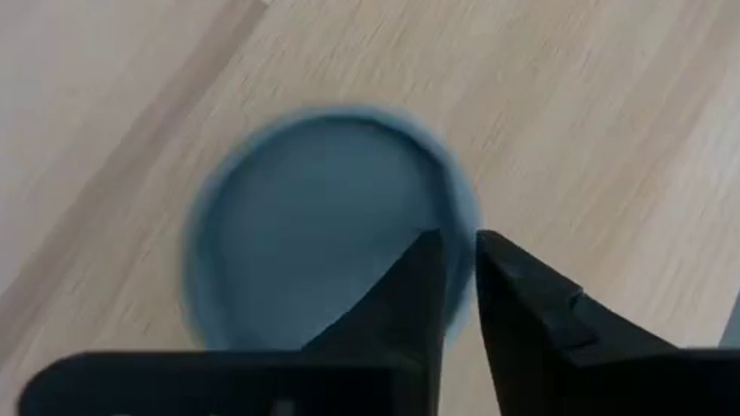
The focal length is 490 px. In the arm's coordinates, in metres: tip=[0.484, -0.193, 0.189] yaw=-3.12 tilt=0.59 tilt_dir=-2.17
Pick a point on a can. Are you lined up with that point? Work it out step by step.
Can: at (323, 216)
Where the gripper would land: (407, 240)
Offset right in the picture: about -0.028 m
Offset up in the picture: about 0.007 m
Picture right, in the arm's axes = (cos(yaw), sin(yaw)) = (cos(-3.12), sin(-3.12)) = (-1.000, -0.022)
Picture up, in the arm's axes = (-sin(yaw), cos(yaw)) = (0.022, -1.000)
Move = offset right * picture right + offset up * picture up = -0.028 * (-1.000, -0.022) + 0.007 * (0.022, -1.000) = (0.028, -0.006) m
Goal = tip + move = (0.484, -0.193) + (0.028, -0.006) = (0.512, -0.199) m
Distance to move = sqrt(0.028^2 + (-0.006)^2) = 0.029 m
Lined up (within 0.02 m)? 0.029 >= 0.02, so no
